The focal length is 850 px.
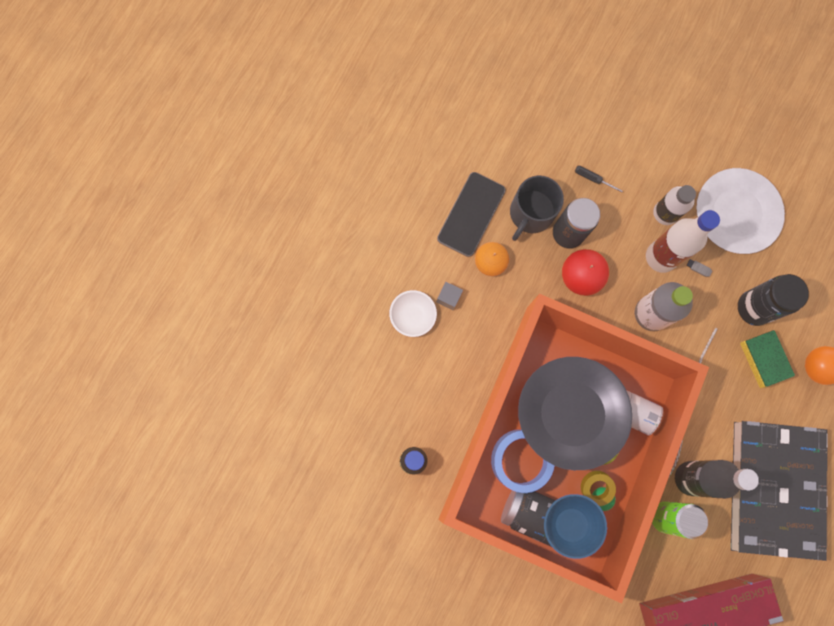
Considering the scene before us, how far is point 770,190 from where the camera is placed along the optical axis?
1.556 meters

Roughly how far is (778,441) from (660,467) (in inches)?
9.75

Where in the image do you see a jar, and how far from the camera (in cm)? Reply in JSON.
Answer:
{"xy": [773, 299], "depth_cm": 139.2}

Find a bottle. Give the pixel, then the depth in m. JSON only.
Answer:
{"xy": [681, 241], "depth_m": 1.385}

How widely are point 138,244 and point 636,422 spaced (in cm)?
91.5

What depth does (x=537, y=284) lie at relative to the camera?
59.83 inches

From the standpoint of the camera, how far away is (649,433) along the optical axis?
4.649ft

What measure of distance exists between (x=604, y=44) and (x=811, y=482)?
87.2 cm

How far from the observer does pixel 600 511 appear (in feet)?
4.376

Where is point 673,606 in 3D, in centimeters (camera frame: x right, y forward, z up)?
(41.1, 135.7, -46.8)

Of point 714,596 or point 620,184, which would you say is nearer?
point 714,596

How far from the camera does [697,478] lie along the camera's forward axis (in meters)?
1.359

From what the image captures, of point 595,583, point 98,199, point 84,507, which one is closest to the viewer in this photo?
point 595,583

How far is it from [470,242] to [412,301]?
0.150 meters

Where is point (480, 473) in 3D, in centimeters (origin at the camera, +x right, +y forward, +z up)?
(10.8, 145.1, -27.3)

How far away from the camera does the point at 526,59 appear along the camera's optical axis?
1.599 meters

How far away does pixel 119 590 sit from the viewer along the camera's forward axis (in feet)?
4.578

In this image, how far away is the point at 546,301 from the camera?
1.392 meters

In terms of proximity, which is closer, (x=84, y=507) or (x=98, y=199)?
(x=84, y=507)
